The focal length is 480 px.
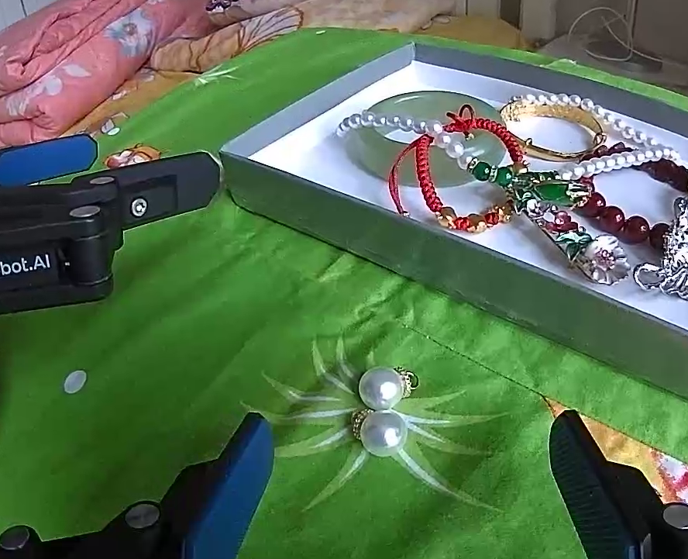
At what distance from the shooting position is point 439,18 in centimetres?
90.5

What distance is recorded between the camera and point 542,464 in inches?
4.86

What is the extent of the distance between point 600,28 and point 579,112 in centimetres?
73.2

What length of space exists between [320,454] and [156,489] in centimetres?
5.6

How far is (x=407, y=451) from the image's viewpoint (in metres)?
0.13

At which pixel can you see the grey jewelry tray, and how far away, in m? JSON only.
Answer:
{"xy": [565, 317], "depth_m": 0.140}

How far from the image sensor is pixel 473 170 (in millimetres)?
193

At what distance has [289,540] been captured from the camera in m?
0.12

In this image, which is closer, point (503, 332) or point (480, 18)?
point (503, 332)

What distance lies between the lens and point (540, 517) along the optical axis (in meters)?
0.11

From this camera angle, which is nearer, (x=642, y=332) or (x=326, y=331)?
(x=642, y=332)

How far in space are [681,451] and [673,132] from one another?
193 millimetres

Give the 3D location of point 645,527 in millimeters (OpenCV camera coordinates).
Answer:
(50, 42, 61)

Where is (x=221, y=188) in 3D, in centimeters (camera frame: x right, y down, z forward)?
(-6.7, -4.9, 24.9)

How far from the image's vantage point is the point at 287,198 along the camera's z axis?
0.20 metres

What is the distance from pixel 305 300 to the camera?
182 mm

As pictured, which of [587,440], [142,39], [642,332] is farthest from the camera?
[142,39]
